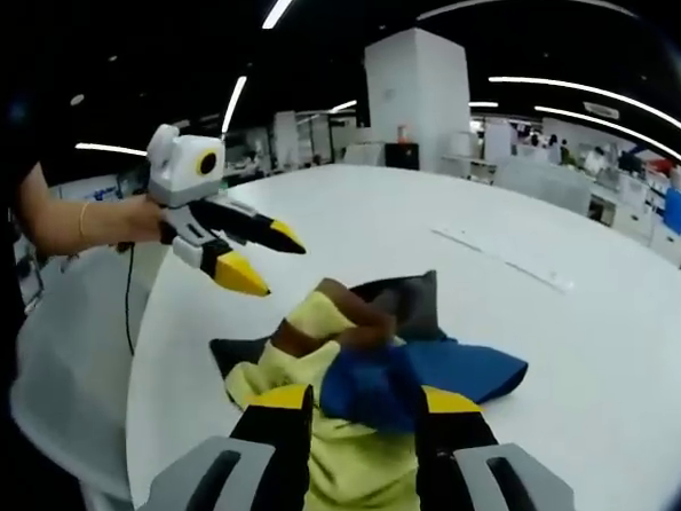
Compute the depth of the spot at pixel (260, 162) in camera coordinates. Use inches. Approximately 198.2 in.
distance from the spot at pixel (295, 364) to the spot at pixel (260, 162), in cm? Approximately 565.4 cm.
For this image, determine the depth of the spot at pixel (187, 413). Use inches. Approximately 6.6 in.
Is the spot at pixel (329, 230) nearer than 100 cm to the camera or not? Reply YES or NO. YES.
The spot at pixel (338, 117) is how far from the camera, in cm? Approximately 491.1 cm.
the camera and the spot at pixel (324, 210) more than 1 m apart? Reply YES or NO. NO.
